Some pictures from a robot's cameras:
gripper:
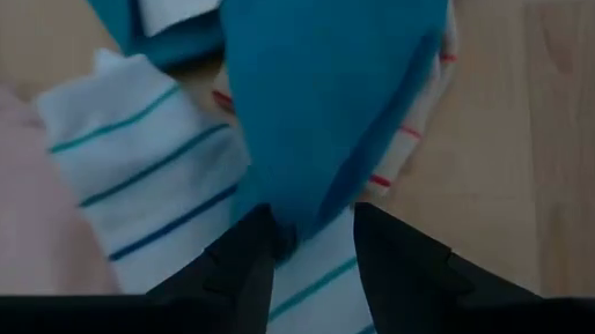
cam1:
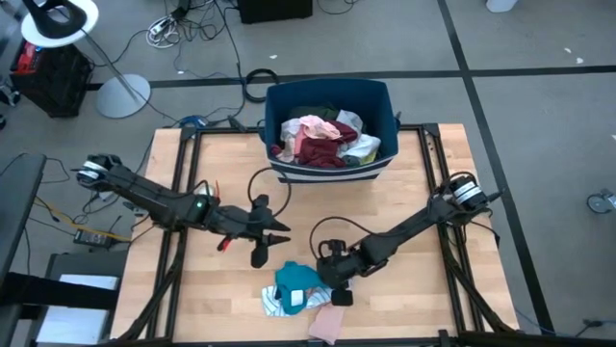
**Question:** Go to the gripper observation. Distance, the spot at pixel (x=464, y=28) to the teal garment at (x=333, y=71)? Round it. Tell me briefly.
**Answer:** I'd say 7 centimeters.

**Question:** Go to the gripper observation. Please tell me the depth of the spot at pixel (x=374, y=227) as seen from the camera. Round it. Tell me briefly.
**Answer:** About 9 centimeters from the camera.

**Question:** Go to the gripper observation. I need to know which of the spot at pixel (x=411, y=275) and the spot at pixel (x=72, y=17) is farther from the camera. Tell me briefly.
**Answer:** I'd go with the spot at pixel (x=72, y=17).

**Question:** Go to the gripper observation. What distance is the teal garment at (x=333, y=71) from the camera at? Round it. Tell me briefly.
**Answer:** The camera is 11 centimeters from the teal garment at (x=333, y=71).

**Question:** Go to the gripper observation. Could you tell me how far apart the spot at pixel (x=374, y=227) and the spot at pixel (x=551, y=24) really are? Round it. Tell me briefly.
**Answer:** Approximately 11 centimeters.

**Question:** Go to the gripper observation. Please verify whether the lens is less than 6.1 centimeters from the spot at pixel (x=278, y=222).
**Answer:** no

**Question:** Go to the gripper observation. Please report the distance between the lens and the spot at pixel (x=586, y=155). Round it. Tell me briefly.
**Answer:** Close to 14 centimeters.

